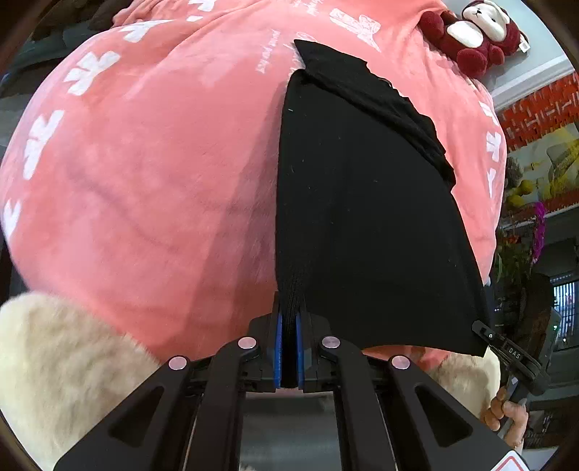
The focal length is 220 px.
the point at (x=478, y=212) camera distance = 48.8 cm
the point at (x=129, y=274) ↔ the point at (x=478, y=212) distance = 78.5 cm
the point at (x=129, y=274) z-depth = 16.5 cm
straight-line distance the point at (x=351, y=185) to the point at (x=266, y=175) = 8.8 cm
estimated depth of the point at (x=351, y=185) = 21.8 cm
depth to the point at (x=335, y=202) = 20.0 cm
farther object (the point at (x=266, y=175) | the point at (x=153, y=265)) = The point at (x=266, y=175)
range to the point at (x=177, y=83) = 21.4 cm
